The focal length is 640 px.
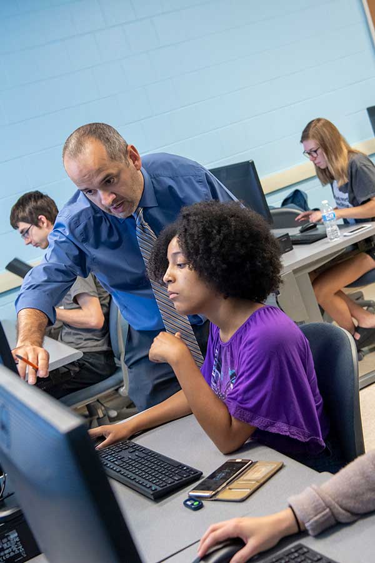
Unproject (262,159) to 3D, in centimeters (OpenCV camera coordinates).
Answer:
(59, -95, 504)

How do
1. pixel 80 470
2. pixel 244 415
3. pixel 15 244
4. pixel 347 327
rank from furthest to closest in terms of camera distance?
pixel 15 244
pixel 347 327
pixel 244 415
pixel 80 470

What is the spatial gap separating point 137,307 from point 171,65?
10.5ft

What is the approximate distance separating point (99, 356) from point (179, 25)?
111 inches

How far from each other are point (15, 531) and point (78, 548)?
60 cm

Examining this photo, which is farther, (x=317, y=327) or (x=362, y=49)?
(x=362, y=49)

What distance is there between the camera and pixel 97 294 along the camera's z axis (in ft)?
10.3

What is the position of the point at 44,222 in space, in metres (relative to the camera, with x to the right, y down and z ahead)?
(-0.77, -0.32, 3.46)

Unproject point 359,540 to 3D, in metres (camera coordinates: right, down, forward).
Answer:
(0.25, 0.38, 0.94)

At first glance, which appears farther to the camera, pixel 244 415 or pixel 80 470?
pixel 244 415

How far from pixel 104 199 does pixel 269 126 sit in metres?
3.56

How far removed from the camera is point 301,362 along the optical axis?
1400 mm

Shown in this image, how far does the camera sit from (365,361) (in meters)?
3.47

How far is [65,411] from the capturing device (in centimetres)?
58

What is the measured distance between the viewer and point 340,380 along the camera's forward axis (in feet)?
4.65

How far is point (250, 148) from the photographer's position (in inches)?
197

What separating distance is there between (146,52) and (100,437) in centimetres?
363

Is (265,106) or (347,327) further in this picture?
(265,106)

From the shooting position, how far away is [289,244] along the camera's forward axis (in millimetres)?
3326

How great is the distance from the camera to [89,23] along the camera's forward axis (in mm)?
4480

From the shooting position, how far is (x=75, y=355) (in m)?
2.78

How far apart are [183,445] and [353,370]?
1.39ft

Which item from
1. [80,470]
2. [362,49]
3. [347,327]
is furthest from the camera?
[362,49]
